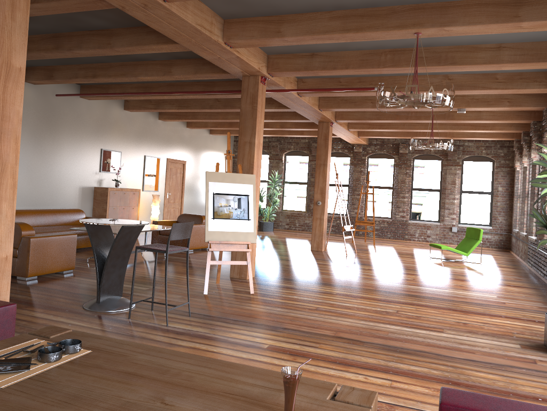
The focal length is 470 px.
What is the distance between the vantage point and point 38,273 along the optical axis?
6249 mm

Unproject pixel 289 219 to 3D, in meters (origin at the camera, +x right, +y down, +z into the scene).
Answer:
(0.55, 1.25, 16.63)

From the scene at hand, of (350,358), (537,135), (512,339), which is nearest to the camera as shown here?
(350,358)

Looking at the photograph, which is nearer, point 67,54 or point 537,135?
point 67,54

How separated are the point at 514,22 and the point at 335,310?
3.58 metres

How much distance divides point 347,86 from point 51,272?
5457 millimetres

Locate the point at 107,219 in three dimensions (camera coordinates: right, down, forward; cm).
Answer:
(-187, 40, 531)

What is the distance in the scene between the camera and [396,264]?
32.0 feet

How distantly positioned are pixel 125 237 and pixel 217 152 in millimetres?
11374

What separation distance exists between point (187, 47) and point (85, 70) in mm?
3305

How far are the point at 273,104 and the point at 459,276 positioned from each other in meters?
5.07

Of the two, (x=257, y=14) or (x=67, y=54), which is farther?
(x=67, y=54)

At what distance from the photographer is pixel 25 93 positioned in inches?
353

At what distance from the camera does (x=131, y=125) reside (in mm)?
11918

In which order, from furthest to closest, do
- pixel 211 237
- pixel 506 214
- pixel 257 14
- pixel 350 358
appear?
pixel 506 214, pixel 211 237, pixel 257 14, pixel 350 358

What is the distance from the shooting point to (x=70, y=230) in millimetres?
8786

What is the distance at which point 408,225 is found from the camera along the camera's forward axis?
15.2 metres

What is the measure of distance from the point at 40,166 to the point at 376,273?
680 cm

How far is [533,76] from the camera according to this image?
7.15m

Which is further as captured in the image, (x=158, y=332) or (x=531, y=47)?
(x=531, y=47)

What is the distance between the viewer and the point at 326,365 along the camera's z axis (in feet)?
12.2

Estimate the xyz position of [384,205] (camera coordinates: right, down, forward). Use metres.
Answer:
(3.67, 0.71, 15.65)

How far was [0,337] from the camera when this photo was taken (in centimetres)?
270
